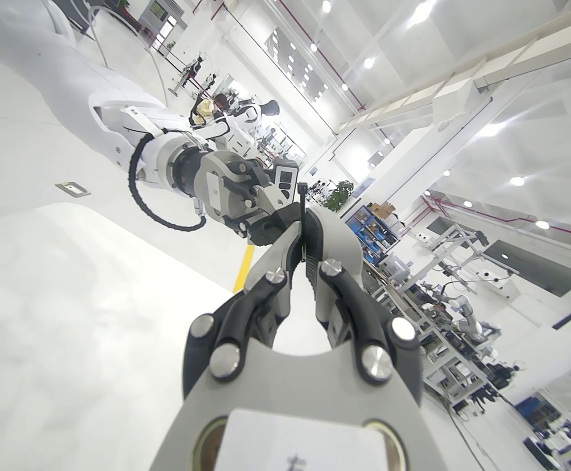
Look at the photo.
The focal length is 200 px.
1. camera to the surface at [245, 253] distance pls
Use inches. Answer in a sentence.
The range from the camera to the surface at [245, 253] is 92.0 inches.
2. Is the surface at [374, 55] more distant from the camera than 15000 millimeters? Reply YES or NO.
NO
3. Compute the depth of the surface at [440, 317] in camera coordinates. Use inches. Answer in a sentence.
The camera sees the surface at [440, 317] at a depth of 139.5 inches.
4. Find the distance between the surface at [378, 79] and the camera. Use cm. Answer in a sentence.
The camera is separated from the surface at [378, 79] by 882.4 centimeters.
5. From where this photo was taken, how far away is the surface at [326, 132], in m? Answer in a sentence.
Seen from the camera, the surface at [326, 132] lies at a depth of 10.371 meters.
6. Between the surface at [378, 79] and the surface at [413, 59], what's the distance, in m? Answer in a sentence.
The real-world distance between the surface at [378, 79] and the surface at [413, 59] is approximately 1.895 meters.
